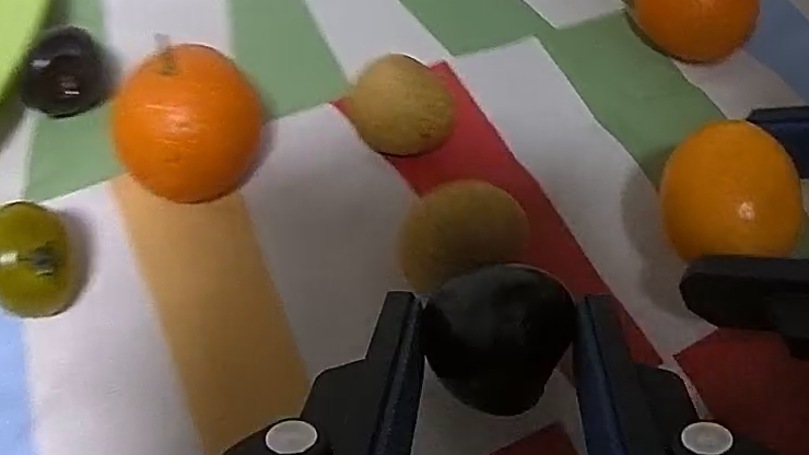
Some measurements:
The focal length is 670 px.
[request] Which way does the near-black round fruit at (495, 329) have to go in the picture to reach the orange fruit at (733, 191)? Up or down?
[reply] up
[request] Quick one: in the image, is the green fruit at (27, 260) right of the orange fruit at (733, 191) or left of it?
[reply] left
[request] Moving the near-black round fruit at (495, 329) toward the green fruit at (27, 260): is that a move to the left or to the right in this view?
[reply] left
[request] In terms of width, is the near-black round fruit at (495, 329) smaller than 1 centimeter?
[reply] no
